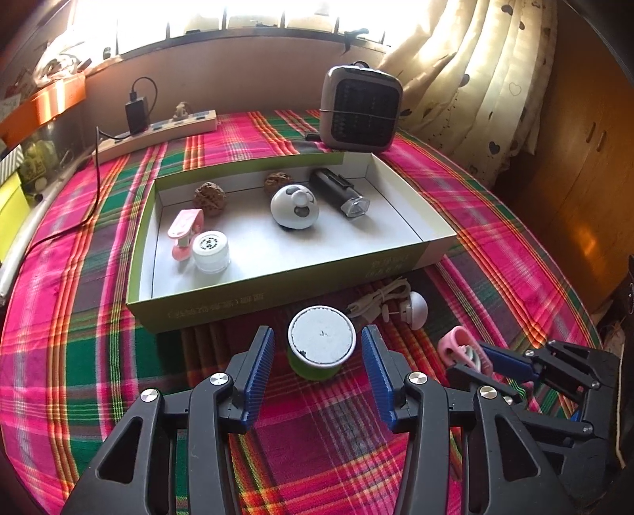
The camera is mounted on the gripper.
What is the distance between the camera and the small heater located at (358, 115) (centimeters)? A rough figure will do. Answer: I'd estimate 29 cm.
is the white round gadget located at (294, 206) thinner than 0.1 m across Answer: yes
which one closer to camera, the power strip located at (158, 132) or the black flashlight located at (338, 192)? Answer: The black flashlight is closest.
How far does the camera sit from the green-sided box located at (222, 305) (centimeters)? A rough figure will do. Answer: It's roughly 13 cm from the lens.
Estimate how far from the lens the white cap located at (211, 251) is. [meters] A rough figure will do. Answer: That's 0.15 m.
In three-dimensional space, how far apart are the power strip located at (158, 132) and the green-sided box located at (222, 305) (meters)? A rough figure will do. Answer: About 0.38 m, straight-line.
